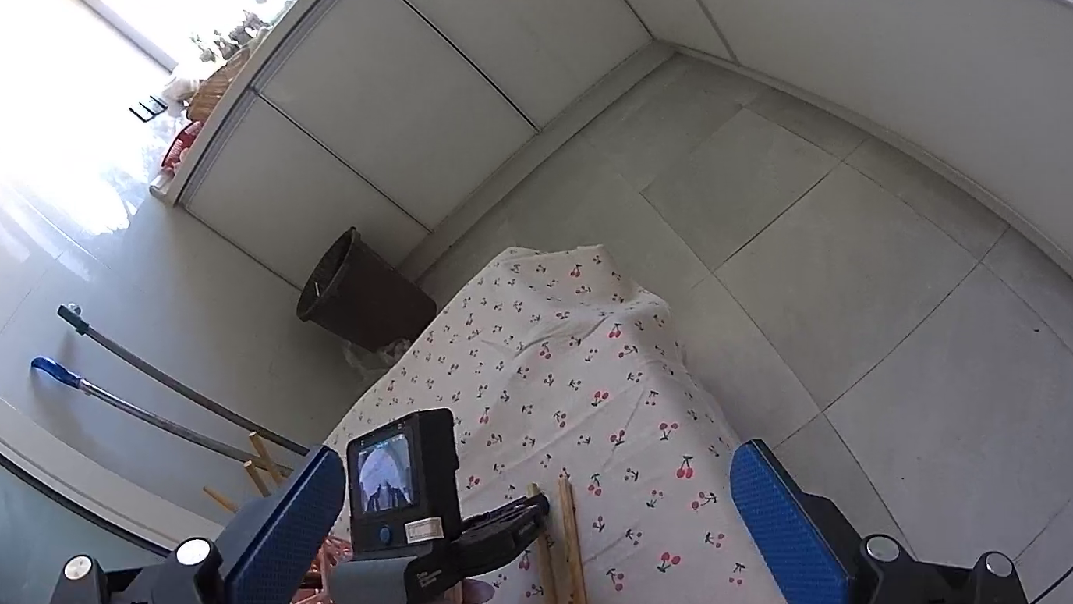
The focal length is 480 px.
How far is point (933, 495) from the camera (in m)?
0.35
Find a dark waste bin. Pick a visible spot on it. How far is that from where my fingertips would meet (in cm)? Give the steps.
Where the fingertips would meet: pixel (543, 448), depth ≈ 12.9 cm
Dark waste bin: pixel (361, 291), depth ≈ 106.2 cm
Ahead = object depth - fingertip depth = 106.2 - 12.9 = 93.3 cm
Right of the fingertips ≈ -41.4 cm
Down from the fingertips ≈ -9.3 cm
Distance = √(ahead² + right² + down²) = √(93.3² + (-41.4)² + (-9.3)²) = 102.5 cm
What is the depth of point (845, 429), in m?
0.47
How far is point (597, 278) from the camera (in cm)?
54.6
